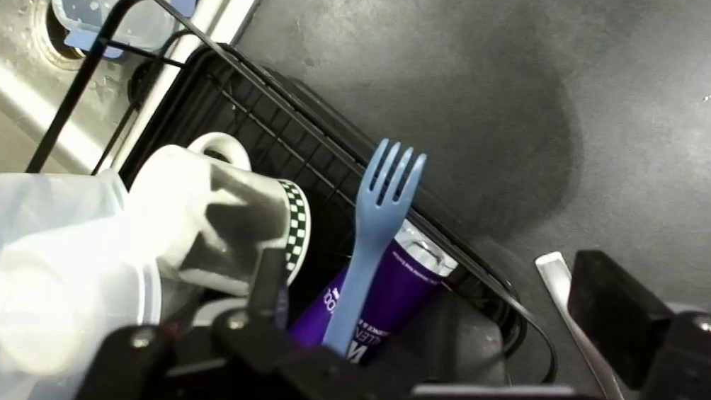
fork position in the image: x=366, y=260
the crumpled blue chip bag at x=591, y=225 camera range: not in view
